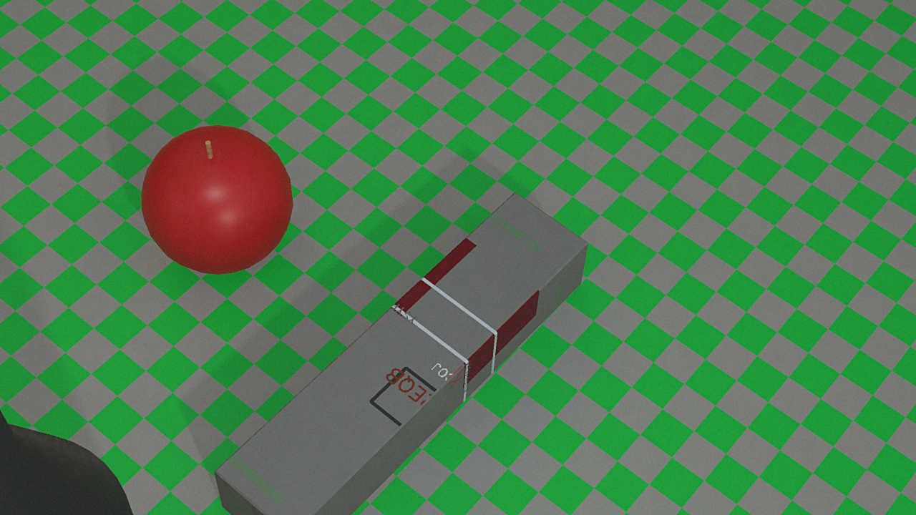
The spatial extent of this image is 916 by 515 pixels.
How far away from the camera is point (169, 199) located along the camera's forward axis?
0.668 metres

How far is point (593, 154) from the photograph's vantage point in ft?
2.510

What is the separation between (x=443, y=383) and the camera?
641 millimetres

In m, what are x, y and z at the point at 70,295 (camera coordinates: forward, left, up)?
(0.704, 0.188, -0.018)

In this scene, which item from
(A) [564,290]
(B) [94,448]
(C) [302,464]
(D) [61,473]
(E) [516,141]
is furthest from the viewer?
(E) [516,141]

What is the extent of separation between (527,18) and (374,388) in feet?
0.901

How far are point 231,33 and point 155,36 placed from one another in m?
0.042

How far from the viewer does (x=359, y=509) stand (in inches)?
25.40

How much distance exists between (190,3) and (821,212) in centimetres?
36.5

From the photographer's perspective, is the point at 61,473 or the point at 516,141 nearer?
the point at 61,473

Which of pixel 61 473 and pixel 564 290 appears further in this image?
pixel 564 290

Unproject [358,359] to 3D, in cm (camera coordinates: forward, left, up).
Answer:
(64.7, 4.4, -4.5)

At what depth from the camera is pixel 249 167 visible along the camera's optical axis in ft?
2.210

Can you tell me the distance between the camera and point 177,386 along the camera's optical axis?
0.678m

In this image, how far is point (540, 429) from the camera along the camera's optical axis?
0.671m

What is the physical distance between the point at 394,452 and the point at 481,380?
63 millimetres

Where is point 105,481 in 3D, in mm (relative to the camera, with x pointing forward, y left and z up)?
(436, 106, -67)

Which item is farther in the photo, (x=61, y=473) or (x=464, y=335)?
(x=464, y=335)

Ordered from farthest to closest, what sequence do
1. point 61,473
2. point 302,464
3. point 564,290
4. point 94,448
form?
point 564,290 → point 94,448 → point 302,464 → point 61,473

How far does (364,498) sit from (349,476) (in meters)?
0.034

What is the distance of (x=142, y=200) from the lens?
0.685 m

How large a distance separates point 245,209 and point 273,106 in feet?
0.404

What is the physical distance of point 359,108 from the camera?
778 millimetres
